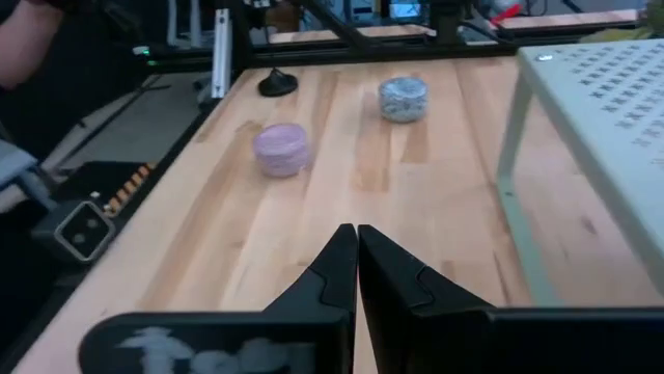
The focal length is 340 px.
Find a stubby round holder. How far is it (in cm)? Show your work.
Location: (402, 91)
Edges: (380, 99), (426, 99)
Size in pixels = 426 - 380 = 46 px
True size ≈ 5.8 cm
Depth = focal length · true size / size in pixels = 340 · 5.8 / 46 = 42.9 cm
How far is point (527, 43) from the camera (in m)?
0.544
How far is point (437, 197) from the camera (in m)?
0.335
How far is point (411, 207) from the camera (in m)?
0.331
